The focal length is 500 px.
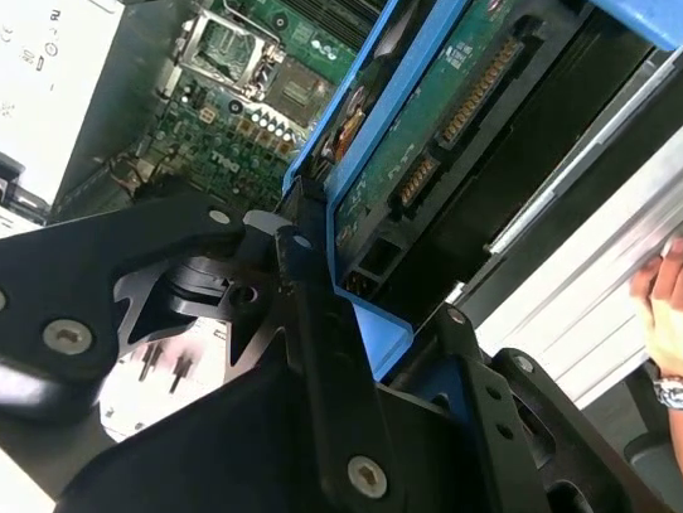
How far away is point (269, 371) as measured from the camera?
0.081 meters

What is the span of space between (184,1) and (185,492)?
348 millimetres

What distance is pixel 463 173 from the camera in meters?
0.119

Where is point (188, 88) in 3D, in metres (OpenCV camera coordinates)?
(-0.119, -0.131, 0.385)

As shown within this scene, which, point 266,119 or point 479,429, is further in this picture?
point 266,119

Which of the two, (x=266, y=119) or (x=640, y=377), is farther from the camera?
(x=640, y=377)

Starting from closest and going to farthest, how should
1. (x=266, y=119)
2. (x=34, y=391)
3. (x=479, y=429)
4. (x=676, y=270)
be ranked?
(x=34, y=391) < (x=479, y=429) < (x=266, y=119) < (x=676, y=270)

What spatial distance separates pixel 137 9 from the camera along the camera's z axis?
25.9 cm

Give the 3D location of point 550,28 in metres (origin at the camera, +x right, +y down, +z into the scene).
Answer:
(0.044, -0.048, 0.106)

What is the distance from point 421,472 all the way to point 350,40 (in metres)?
0.353

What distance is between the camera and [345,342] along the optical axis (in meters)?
0.086

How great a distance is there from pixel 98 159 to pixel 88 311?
30.8 centimetres

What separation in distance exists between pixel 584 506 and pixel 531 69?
0.088 meters

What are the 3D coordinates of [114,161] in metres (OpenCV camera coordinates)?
(-0.172, -0.071, 0.369)

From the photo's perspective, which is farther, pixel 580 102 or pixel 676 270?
pixel 676 270

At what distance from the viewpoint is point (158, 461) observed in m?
0.059

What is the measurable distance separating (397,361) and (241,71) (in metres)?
0.323

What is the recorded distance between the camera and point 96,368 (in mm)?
64

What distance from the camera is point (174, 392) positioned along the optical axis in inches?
21.58

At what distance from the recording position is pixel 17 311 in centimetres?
6.5

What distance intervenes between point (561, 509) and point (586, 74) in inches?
3.51

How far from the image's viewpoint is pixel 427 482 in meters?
0.075

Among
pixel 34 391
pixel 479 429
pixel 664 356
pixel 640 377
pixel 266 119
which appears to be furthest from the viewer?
pixel 640 377
